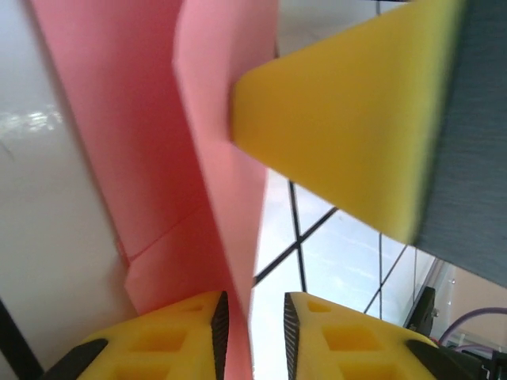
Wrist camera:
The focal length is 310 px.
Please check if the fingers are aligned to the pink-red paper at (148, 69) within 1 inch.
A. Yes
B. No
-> B.
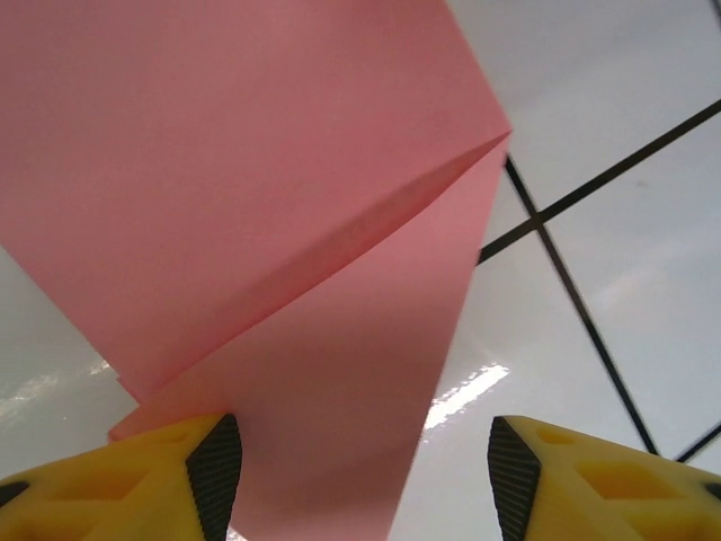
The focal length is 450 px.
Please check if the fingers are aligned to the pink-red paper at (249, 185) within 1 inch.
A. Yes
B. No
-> B.
